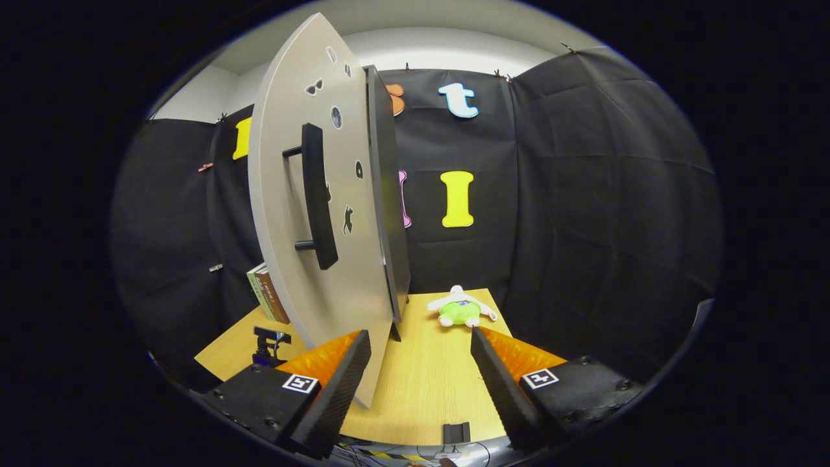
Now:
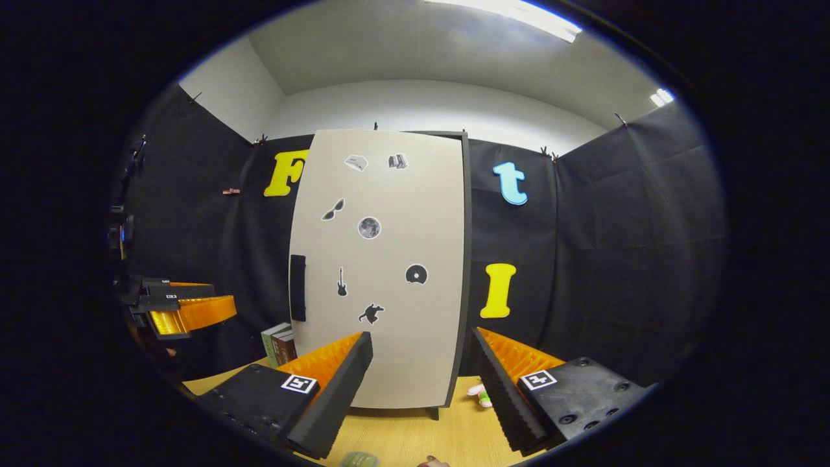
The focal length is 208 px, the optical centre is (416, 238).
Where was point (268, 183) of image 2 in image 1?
[235, 148]
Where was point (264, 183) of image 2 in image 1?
[231, 150]
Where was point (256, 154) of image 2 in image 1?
[220, 130]
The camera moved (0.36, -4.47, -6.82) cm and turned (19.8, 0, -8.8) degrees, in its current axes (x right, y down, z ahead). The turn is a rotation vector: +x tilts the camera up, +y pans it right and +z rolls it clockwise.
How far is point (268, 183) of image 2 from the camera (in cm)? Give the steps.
In image 1: (235, 148)
Lens distortion: too large to triangulate
Estimated depth ≈ 80.9 cm
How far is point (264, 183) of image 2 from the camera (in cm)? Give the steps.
In image 1: (231, 150)
Lens distortion: too large to triangulate
Estimated depth ≈ 80.6 cm
